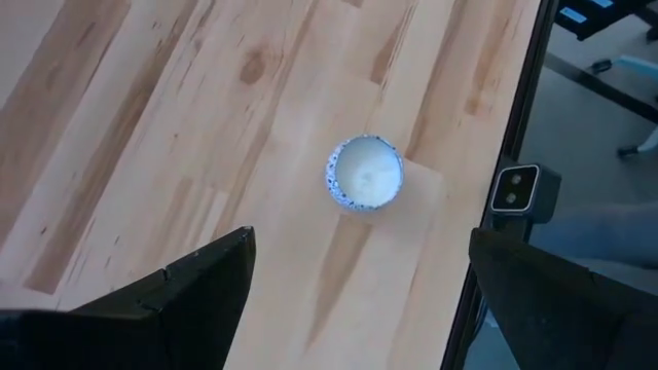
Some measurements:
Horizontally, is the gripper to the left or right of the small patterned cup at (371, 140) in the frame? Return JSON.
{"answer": "left"}

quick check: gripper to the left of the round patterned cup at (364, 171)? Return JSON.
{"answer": true}

